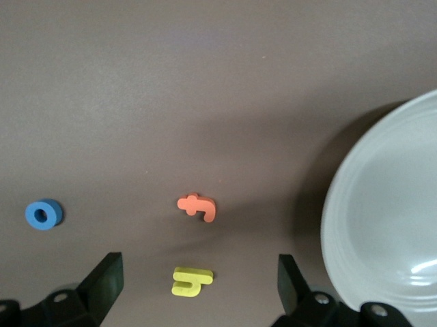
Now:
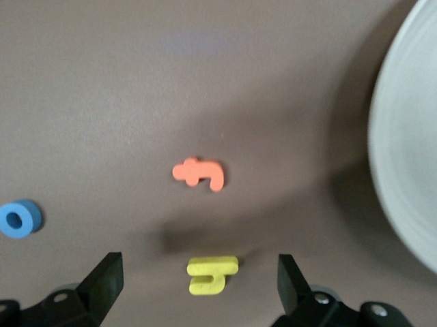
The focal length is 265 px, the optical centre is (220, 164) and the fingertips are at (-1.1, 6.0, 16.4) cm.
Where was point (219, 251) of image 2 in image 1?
[199, 265]
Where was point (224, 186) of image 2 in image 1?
[215, 219]
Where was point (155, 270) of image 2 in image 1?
[147, 272]
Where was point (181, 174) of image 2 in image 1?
[184, 206]
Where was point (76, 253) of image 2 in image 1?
[85, 248]
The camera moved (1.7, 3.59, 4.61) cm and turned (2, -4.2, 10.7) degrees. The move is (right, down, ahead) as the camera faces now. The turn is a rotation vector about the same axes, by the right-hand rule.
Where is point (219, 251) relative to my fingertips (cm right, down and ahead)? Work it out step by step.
In image 1: (199, 265)
Lens distortion: small
With the camera's turn undone = (199, 265) rotated by (-2, 4.2, -10.7) degrees = (238, 276)
Parallax in y = 276 - 251 = 25 px
Pixels from centre = 276 - 164 = 112 px
Depth = (focal length * move down - pixels from centre * move ahead) / parallax = (265 * 3.59 - 112 * 4.61) / 25 = (951.35 - 516.32) / 25 = 435.03 / 25 = 17.4 cm
Right of the camera = (x - centre x) * depth / focal length = (219 - 220) * 17.4 / 265 = -0.1 cm
Down from the camera = (y - centre y) * depth / focal length = (251 - 164) * 17.4 / 265 = 5.7 cm
Offset = (right, down, depth) - fingertips = (-0.1, 5.7, 17.4) - (-1.1, 6.0, 16.4) = (1.0, -0.3, 1.0) cm
Between the fingers? maybe
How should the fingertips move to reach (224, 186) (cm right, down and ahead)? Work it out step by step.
In image 1: (215, 219)
Lens distortion: small
With the camera's turn undone = (215, 219) rotated by (-2, 4.2, -10.7) degrees = (246, 227)
Parallax in y = 227 - 186 = 41 px
Pixels from centre = 227 - 164 = 63 px
Depth = (focal length * move down - pixels from centre * move ahead) / parallax = (265 * 3.59 - 63 * 4.61) / 41 = (951.35 - 290.43) / 41 = 660.92 / 41 = 16.1 cm
Right of the camera = (x - centre x) * depth / focal length = (224 - 220) * 16.1 / 265 = 0.2 cm
Down from the camera = (y - centre y) * depth / focal length = (186 - 164) * 16.1 / 265 = 1.3 cm
Offset = (right, down, depth) - fingertips = (0.2, 1.3, 16.1) - (-1.1, 6.0, 16.4) = (1.3, -4.7, -0.3) cm
Between the fingers? no
